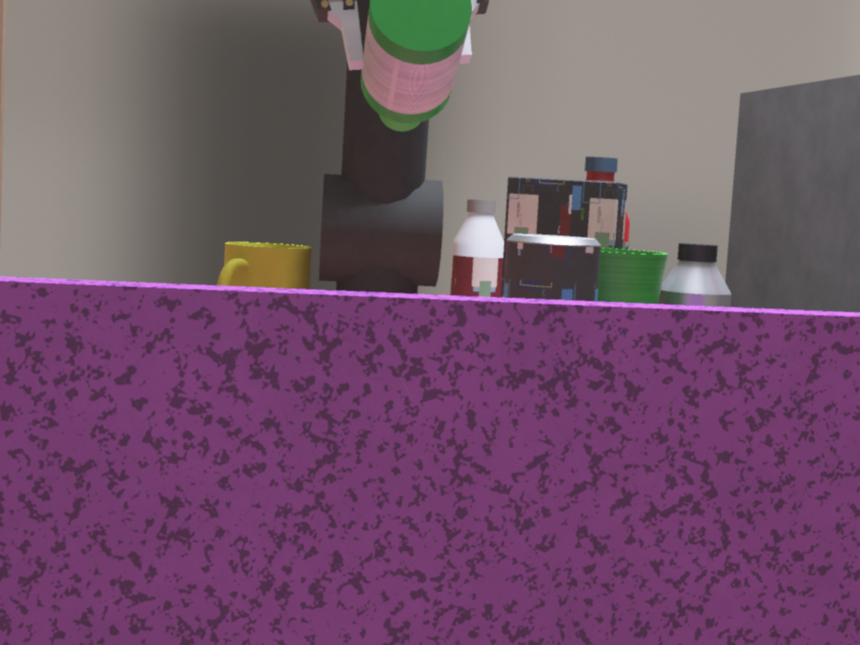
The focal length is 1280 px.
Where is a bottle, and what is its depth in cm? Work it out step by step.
Position in the image: (412, 57)
Edges: (364, 57), (457, 68)
Size in the image = √((457 - 364)² + (68 - 57)²) = 94 px
True size ≈ 5.6 cm
Distance from the camera = focal length × true size / size in the image = 1280 × 5.6 / 94 = 76.3 cm
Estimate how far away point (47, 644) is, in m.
0.475
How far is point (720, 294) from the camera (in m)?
0.969
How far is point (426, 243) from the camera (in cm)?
108.2
